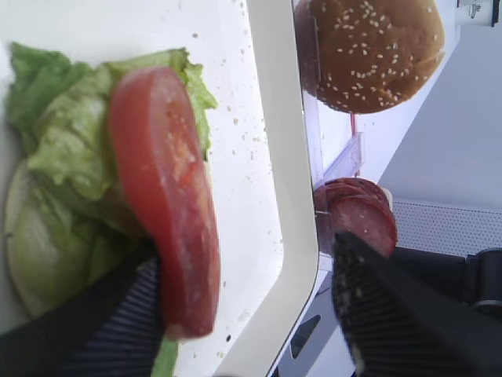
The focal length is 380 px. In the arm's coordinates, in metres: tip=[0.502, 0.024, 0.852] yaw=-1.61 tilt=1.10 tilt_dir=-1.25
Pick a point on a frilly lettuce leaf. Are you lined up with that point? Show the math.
Frilly lettuce leaf: pixel (71, 141)
Spot straight below the gripper: (113, 238)
Gap right in the picture ≈ -0.039 m
Gap up in the picture ≈ 0.036 m
Picture right, in the arm's axes = (cos(yaw), sin(yaw)) = (cos(-1.61), sin(-1.61)) = (-0.039, -0.999)
Picture up, in the arm's axes = (-sin(yaw), cos(yaw)) = (0.999, -0.039)
Move = gap right * picture right + gap up * picture up = -0.039 * (-0.039, -0.999) + 0.036 * (0.999, -0.039) = (0.037, 0.038) m
Target = tip + move = (0.502, 0.024) + (0.037, 0.038) = (0.539, 0.062) m
Length of the move = sqrt(0.037^2 + 0.038^2) = 0.053 m
Lined up (within 0.02 m)? 0.053 >= 0.02, so no
